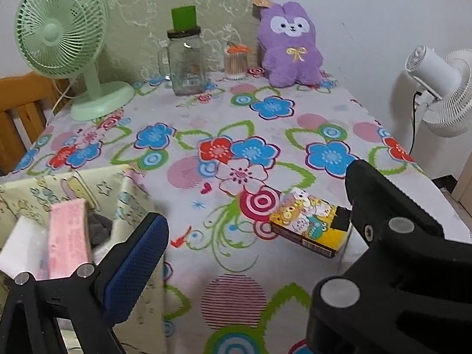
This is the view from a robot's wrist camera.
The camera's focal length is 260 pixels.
Which is narrower in reality: the purple plush toy or the yellow cartoon-printed tissue pack?
The yellow cartoon-printed tissue pack
Toward which side of the frame must the yellow cartoon-printed tissue pack be moved to get to the green desk fan? Say left or right.
Left
Moving the purple plush toy toward the green desk fan: is that a move to the left or to the right in this view?
Left
Relative to the yellow cartoon-printed tissue pack, is the purple plush toy closer to or farther from the camera?
Farther
To get the purple plush toy over to the green desk fan, would it have to move closer to the camera or farther from the camera?
Closer
To reach the green desk fan in this image, which way should the yellow cartoon-printed tissue pack go vertically?
Up
